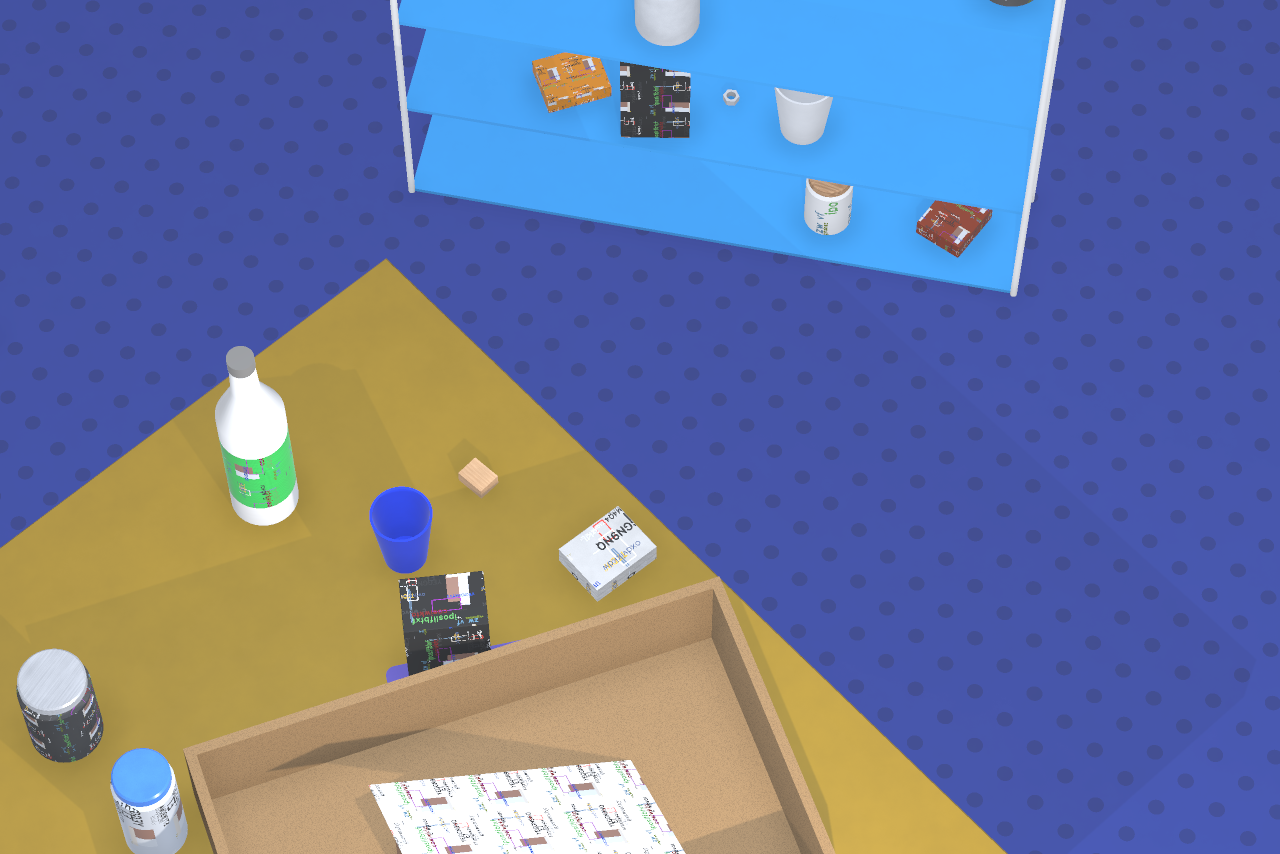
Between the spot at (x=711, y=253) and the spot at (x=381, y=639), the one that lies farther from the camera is the spot at (x=711, y=253).
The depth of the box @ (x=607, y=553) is 4.22 meters.
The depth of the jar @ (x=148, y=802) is 3.94 meters.
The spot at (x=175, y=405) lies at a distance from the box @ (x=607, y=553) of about 1.17 meters.
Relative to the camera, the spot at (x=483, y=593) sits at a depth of 4.06 meters.
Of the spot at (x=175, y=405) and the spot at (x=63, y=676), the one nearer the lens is the spot at (x=63, y=676).
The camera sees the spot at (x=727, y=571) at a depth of 5.08 meters.
